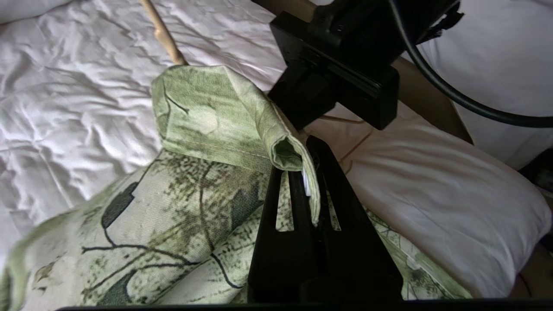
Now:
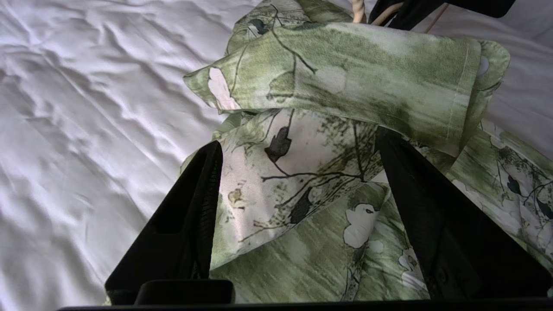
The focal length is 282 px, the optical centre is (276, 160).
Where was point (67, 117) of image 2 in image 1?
[42, 211]
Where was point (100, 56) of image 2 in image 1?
[84, 155]
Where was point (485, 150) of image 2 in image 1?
[400, 270]
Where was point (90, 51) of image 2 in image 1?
[77, 150]
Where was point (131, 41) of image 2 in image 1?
[111, 142]
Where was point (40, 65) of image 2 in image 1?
[35, 160]
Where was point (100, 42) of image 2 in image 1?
[86, 142]
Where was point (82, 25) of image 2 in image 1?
[76, 126]
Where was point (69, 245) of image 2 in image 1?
out of view
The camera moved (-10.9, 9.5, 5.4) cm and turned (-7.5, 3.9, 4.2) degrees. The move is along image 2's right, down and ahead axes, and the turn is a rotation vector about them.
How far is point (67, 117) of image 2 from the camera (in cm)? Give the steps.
Same point in image 1: (42, 211)
Lens distortion: small
Without the rotation = (42, 211) rotated by (7.5, -3.9, -4.2) degrees = (16, 194)
Parallax in y = 194 - 117 = 77 px
Pixels from centre = 194 - 160 = 34 px
Depth = (focal length * move down - pixels from centre * move ahead) / parallax = (282 * 9.5 - 34 * 5.4) / 77 = (2679 - 183.6) / 77 = 2495.4 / 77 = 32.4 cm
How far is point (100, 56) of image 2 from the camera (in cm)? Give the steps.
Same point in image 1: (84, 155)
Lens distortion: small
Without the rotation = (84, 155) rotated by (7.5, -3.9, -4.2) degrees = (52, 132)
Parallax in y = 132 - 56 = 76 px
Pixels from centre = 132 - 160 = -28 px
Depth = (focal length * move down - pixels from centre * move ahead) / parallax = (282 * 9.5 - (-28) * 5.4) / 76 = (2679 - (-151.2)) / 76 = 2830.2 / 76 = 37.2 cm
